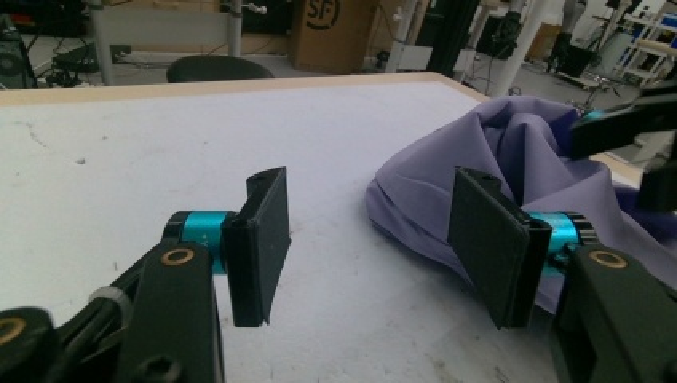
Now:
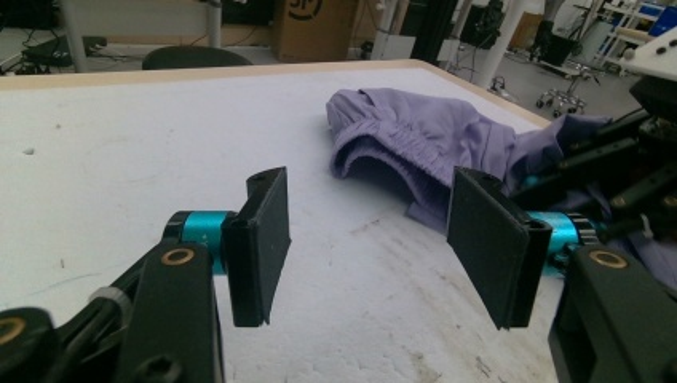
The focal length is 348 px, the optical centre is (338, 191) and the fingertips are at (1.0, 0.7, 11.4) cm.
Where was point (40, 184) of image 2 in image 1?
[92, 192]
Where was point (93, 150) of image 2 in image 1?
[136, 161]
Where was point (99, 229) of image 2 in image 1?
[146, 235]
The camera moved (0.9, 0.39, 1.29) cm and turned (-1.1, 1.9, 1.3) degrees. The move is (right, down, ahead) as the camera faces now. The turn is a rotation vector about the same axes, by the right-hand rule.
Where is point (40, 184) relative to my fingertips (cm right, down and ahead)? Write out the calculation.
In image 1: (92, 192)
Lens distortion: small
With the camera's turn undone = (92, 192) rotated by (1.1, -1.9, -1.3) degrees = (74, 191)
Disparity in x = 74 − 40 = 34 px
Pixels from centre = 74 − 338 = -264 px
Depth = (focal length × move right − pixels from centre × move ahead) / disparity = (348 × 0.9 − (-264) × 1.29) / 34 = (313.2 − (-340.56)) / 34 = 653.76 / 34 = 19.2 cm
Right of the camera ≈ -16.7 cm
Down from the camera ≈ -0.4 cm
From the fingertips = (right, down, depth) − fingertips = (-16.7, -0.4, 19.2) − (1.0, 0.7, 11.4) = (-17.7, -1.1, 7.8) cm
If I closed now, would that point be between the fingertips? no
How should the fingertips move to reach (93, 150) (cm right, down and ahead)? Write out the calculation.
In image 1: (136, 161)
Lens distortion: small
With the camera's turn undone = (136, 161) rotated by (1.1, -1.9, -1.3) degrees = (119, 158)
Disparity in x = 119 − 93 = 26 px
Pixels from centre = 119 − 338 = -219 px
Depth = (focal length × move right − pixels from centre × move ahead) / disparity = (348 × 0.9 − (-219) × 1.29) / 26 = (313.2 − (-282.51)) / 26 = 595.71 / 26 = 22.9 cm
Right of the camera ≈ -16.3 cm
Down from the camera ≈ -2.7 cm
From the fingertips = (right, down, depth) − fingertips = (-16.3, -2.7, 22.9) − (1.0, 0.7, 11.4) = (-17.3, -3.4, 11.5) cm
If I closed now, would that point be between the fingertips? no
